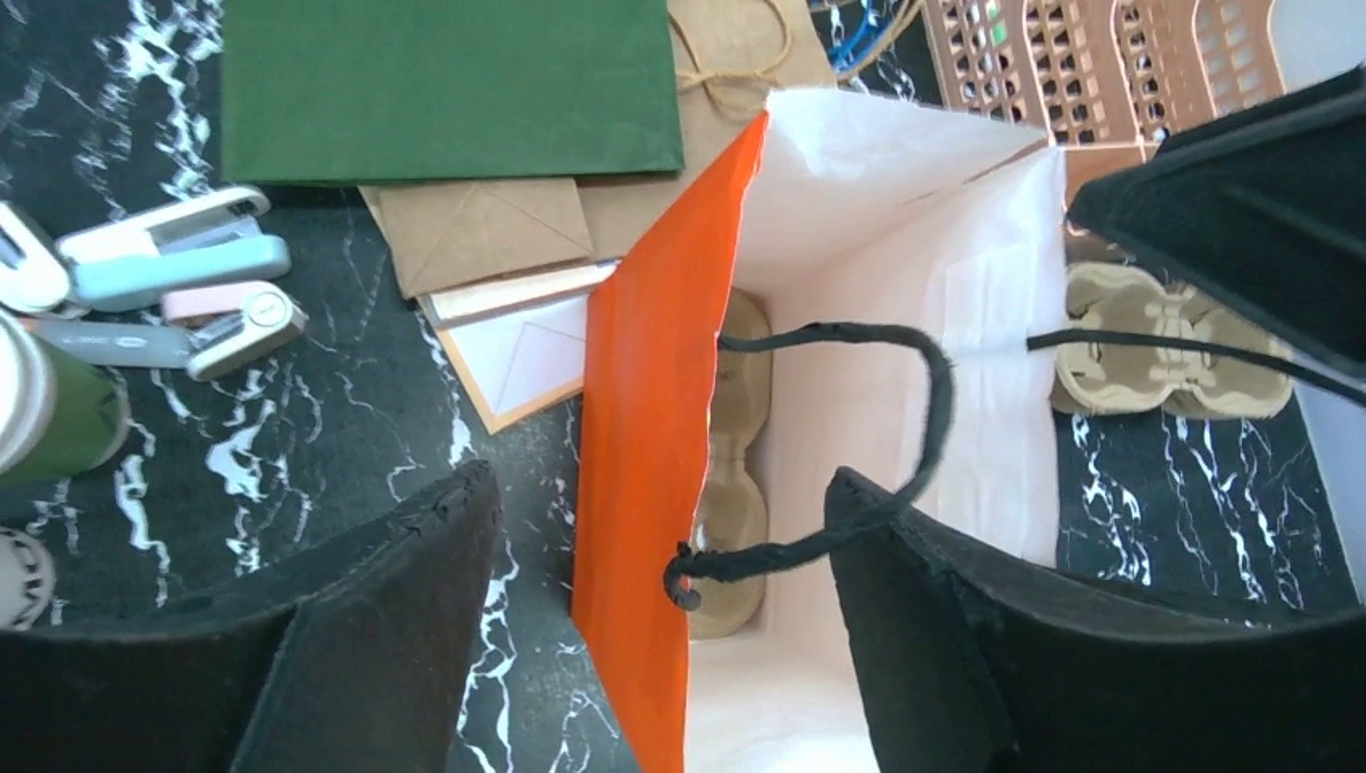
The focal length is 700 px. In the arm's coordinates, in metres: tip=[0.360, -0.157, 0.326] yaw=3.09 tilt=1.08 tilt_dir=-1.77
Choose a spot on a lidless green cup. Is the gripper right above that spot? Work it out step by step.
Lidless green cup: pixel (63, 403)
Where the gripper would land: (537, 504)
Offset right in the picture: about -0.221 m
Offset up in the picture: about 0.041 m
Picture right, in the arm's axes = (cos(yaw), sin(yaw)) = (cos(3.09), sin(3.09)) = (-0.999, 0.052)
Picture up, in the arm's axes = (-sin(yaw), cos(yaw)) = (-0.052, -0.999)
Move = offset right * picture right + offset up * picture up = -0.221 * (-0.999, 0.052) + 0.041 * (-0.052, -0.999) = (0.219, -0.052) m
Goal = tip + move = (0.360, -0.157) + (0.219, -0.052) = (0.579, -0.209) m
Length of the move = sqrt(0.219^2 + (-0.052)^2) = 0.225 m
Lined up (within 0.02 m)? 0.225 >= 0.02, so no
